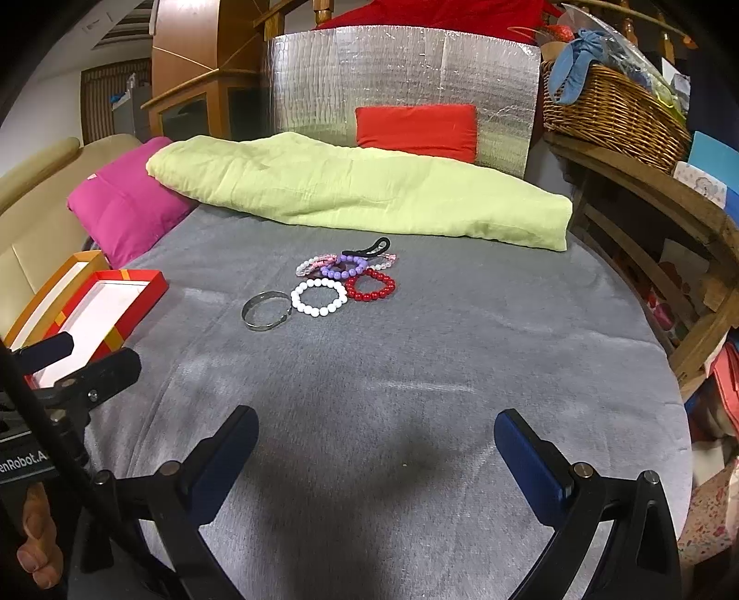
<question>Please identify which of pixel column 341, row 218 and pixel column 269, row 131 is nearest the camera.</question>
<answer>Pixel column 341, row 218 is nearer the lens.</answer>
<question>Depth-wise, pixel column 417, row 415 or pixel column 455, row 487: which comes first?</question>
<answer>pixel column 455, row 487</answer>
<question>Give me the depth of pixel column 289, row 377. In metres, please.</question>
<answer>Maybe 0.243 metres.</answer>
<question>From the camera's point of view, is pixel column 259, row 291 more than 0.55 metres away? Return a boolean.</question>
<answer>false</answer>
<question>what is distance of pixel column 550, row 436 to the camera
In metres, please.</question>
<answer>Looks like 0.198 metres.</answer>
